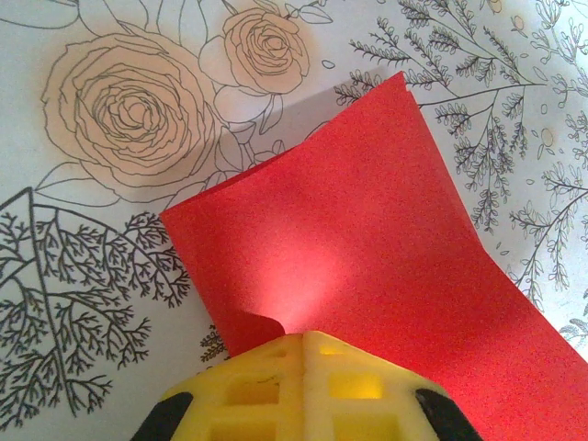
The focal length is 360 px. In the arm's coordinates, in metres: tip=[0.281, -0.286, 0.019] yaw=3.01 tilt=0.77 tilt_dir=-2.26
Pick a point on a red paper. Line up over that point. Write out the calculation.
Red paper: at (345, 239)
Going straight down, the gripper lands at: (298, 350)
Error right in the image ≈ 0.015 m
Error up in the image ≈ 0.031 m
Image right, in the arm's axes = (cos(yaw), sin(yaw)) = (cos(3.01), sin(3.01)) = (-0.991, 0.131)
Image up, in the arm's axes = (-sin(yaw), cos(yaw)) = (-0.131, -0.991)
Move = error right × image right + error up × image up = 0.015 × (-0.991, 0.131) + 0.031 × (-0.131, -0.991) = (-0.019, -0.029) m
Target = tip + move = (0.281, -0.286) + (-0.019, -0.029) = (0.262, -0.315) m
Distance to move = √((-0.019)² + (-0.029)²) = 0.035 m
Already lined up (within 0.02 m)? 0.035 ≥ 0.02, so no
